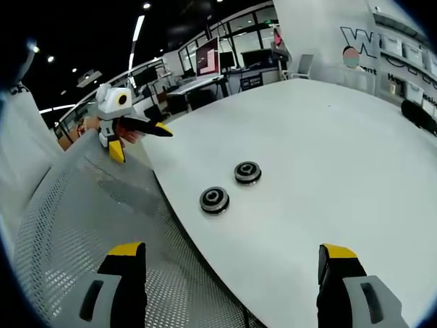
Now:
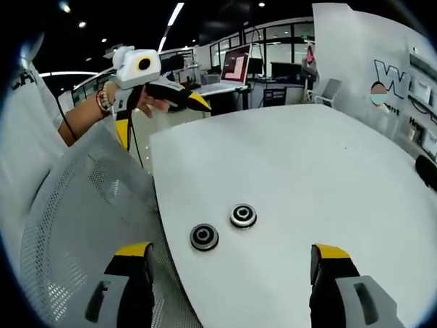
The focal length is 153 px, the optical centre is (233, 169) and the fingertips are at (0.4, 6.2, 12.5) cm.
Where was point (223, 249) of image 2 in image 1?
[235, 208]
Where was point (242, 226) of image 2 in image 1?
[247, 181]
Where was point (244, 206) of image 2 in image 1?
[246, 163]
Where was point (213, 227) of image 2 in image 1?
[221, 188]
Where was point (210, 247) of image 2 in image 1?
[222, 208]
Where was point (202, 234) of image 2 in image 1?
[211, 196]
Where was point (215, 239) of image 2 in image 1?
[226, 198]
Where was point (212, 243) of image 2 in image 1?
[223, 203]
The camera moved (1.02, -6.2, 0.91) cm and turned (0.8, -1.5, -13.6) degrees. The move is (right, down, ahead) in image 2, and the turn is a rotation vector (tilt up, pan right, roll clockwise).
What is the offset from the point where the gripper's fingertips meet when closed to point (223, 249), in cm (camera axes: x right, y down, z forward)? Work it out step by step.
In image 1: (235, 208)
Lens distortion: too large to triangulate
Estimated depth ~ 20.6 cm
Right of the camera ~ -1.4 cm
Down from the camera ~ 11.9 cm
Offset = (right, down, depth) - fingertips = (-1.4, 11.9, 20.6) - (0.4, 6.2, 12.5) = (-1.8, 5.7, 8.1) cm
Would closing now pinch that exact spot? no
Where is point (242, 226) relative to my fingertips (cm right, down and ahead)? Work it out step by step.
In image 1: (247, 181)
Lens distortion: too large to triangulate
Estimated depth ~ 22.6 cm
Right of the camera ~ 1.4 cm
Down from the camera ~ 8.9 cm
Offset = (right, down, depth) - fingertips = (1.4, 8.9, 22.6) - (0.4, 6.2, 12.5) = (1.0, 2.7, 10.1) cm
Would closing now pinch that exact spot? no
